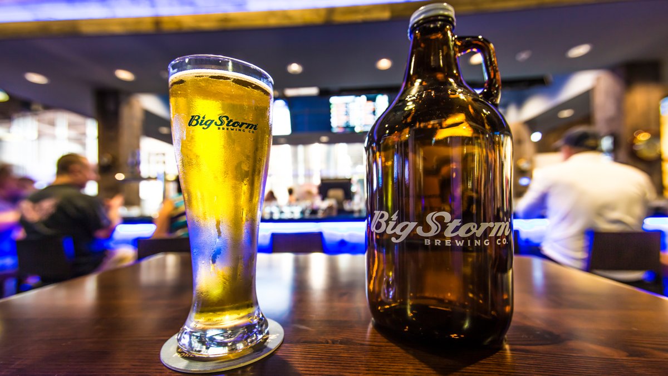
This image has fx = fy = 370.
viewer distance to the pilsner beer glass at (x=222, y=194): 31 centimetres
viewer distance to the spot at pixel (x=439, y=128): 30 centimetres
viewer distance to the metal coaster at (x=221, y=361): 27 centimetres
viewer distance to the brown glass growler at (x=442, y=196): 30 centimetres
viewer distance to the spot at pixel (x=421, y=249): 30 centimetres
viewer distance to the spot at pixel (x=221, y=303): 31 centimetres
